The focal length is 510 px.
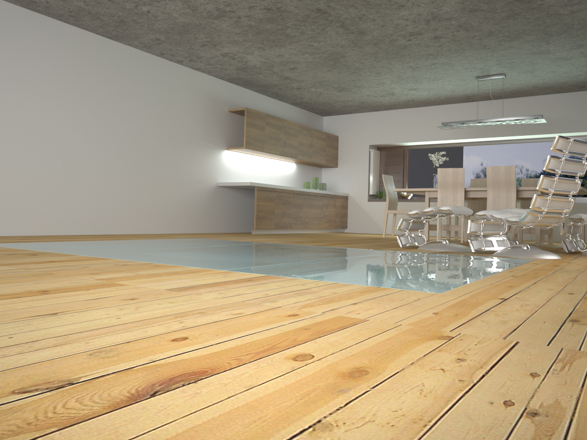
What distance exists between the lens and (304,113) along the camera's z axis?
10218mm

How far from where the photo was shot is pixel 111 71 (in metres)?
6.39

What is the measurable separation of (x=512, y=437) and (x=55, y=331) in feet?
3.20

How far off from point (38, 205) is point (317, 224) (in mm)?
5052

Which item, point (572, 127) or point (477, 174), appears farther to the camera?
point (477, 174)

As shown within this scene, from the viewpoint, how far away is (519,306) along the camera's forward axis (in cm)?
171

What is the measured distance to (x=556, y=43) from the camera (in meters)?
6.07

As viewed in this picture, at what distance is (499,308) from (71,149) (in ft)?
18.0

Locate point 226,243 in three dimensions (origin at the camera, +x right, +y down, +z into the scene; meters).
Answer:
(-0.67, 0.39, 5.12)

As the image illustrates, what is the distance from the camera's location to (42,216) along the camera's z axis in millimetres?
5656

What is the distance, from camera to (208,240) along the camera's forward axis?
5.60 m

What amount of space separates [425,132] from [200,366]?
30.3ft

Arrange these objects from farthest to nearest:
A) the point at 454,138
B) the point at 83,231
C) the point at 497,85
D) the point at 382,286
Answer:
the point at 454,138
the point at 497,85
the point at 83,231
the point at 382,286

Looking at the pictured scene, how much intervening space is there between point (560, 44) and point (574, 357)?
6130mm

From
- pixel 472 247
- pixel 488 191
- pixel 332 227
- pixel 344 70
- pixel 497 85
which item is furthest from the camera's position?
pixel 332 227

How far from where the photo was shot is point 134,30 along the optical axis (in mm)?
6027

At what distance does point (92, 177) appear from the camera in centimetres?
617

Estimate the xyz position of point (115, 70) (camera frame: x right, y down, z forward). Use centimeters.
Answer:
(-226, -170, 644)

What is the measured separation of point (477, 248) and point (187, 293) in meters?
3.39

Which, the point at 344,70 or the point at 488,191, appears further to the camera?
the point at 344,70

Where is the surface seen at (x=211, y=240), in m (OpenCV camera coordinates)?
(-0.88, 0.39, 5.49)

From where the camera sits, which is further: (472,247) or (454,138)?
(454,138)

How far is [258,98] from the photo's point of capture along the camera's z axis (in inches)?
352
